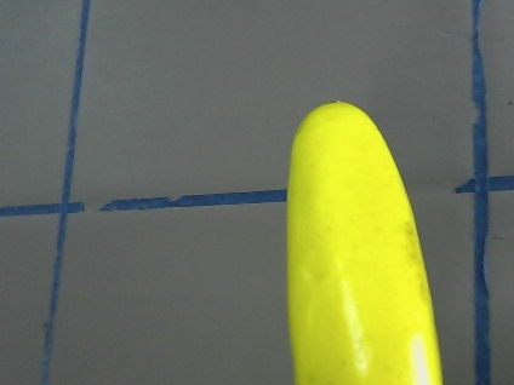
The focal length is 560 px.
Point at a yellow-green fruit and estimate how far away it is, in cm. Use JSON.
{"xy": [369, 380], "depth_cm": 13.8}
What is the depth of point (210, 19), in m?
0.514
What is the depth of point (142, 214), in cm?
50.8
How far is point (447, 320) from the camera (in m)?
0.386
